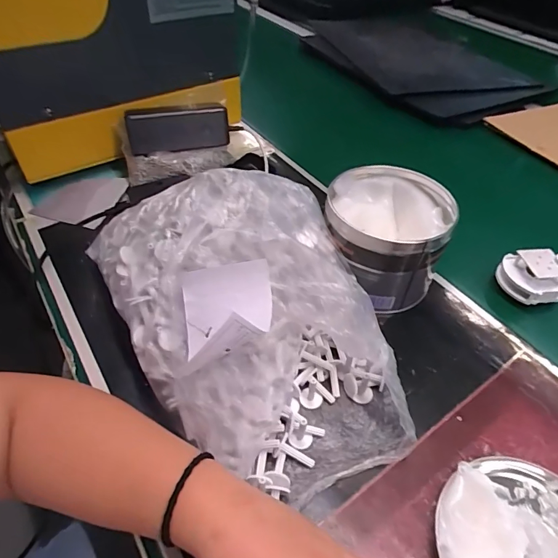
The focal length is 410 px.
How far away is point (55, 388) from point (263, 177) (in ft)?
0.86

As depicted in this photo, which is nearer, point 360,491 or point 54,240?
point 360,491

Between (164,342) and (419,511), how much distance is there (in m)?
0.24

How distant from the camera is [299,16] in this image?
1.32m

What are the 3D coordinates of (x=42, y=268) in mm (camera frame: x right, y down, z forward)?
(-269, -12, 466)

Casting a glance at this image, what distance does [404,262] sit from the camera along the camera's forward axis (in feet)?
1.27

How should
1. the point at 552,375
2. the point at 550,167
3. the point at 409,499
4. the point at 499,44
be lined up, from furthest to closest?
the point at 499,44 > the point at 550,167 > the point at 552,375 > the point at 409,499

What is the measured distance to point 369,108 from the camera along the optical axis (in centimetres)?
92.2

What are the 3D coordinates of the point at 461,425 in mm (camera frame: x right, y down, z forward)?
(157, 126, 353)

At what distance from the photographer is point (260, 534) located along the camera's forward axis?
236 mm

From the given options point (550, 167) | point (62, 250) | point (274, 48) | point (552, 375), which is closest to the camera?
point (552, 375)

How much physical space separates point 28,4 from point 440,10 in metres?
1.46

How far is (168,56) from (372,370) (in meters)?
0.54

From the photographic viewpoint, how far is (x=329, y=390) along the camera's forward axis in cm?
36.9

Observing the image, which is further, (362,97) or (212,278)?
(362,97)

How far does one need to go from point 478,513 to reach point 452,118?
27.73 inches

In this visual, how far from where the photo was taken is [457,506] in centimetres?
29.4

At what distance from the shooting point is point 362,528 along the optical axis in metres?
0.30

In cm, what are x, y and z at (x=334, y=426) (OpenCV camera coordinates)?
(4.7, 12.5, 34.8)

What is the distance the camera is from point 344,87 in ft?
3.09

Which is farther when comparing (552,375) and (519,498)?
(552,375)

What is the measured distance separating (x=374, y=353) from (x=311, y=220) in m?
0.14

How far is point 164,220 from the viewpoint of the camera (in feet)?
1.22
